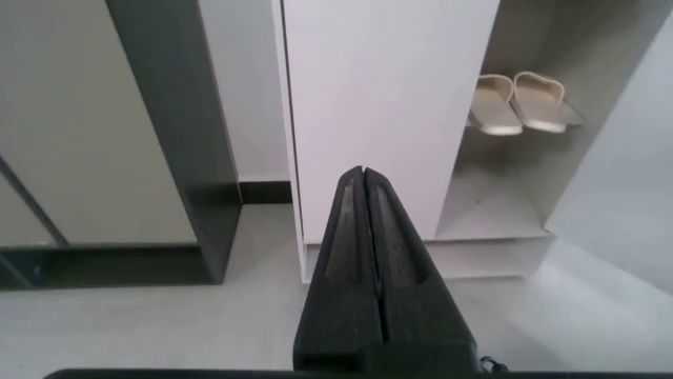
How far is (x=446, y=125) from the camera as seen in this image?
0.47 metres

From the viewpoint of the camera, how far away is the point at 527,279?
0.74m

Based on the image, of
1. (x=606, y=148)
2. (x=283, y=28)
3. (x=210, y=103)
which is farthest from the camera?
(x=210, y=103)

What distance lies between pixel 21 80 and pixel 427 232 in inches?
24.06

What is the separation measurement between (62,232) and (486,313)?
0.79 m

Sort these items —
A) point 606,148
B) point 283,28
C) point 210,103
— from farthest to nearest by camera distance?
point 210,103
point 606,148
point 283,28

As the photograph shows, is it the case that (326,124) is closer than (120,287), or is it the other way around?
(326,124)

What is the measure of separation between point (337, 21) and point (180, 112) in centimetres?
28.8

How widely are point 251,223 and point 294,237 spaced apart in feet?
0.37

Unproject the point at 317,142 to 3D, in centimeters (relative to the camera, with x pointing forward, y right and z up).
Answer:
(48.6, -2.4, 7.1)

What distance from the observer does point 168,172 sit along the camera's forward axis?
0.51 m

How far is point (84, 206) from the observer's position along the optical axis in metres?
0.55

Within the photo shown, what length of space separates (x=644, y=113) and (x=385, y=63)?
1.177 feet

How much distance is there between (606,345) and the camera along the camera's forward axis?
646 millimetres

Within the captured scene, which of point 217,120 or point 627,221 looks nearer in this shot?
point 627,221

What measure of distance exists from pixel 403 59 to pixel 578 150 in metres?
0.35

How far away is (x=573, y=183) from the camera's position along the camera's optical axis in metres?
0.56

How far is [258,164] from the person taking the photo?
2.720 ft

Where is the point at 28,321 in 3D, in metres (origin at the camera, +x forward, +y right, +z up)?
(0.664, -0.585, -0.245)

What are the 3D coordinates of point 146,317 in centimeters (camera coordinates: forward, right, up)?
(67.0, -36.4, -24.0)

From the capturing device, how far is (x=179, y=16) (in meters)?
0.53

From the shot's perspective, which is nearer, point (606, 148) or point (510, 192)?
point (606, 148)

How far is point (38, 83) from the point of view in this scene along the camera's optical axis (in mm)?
421
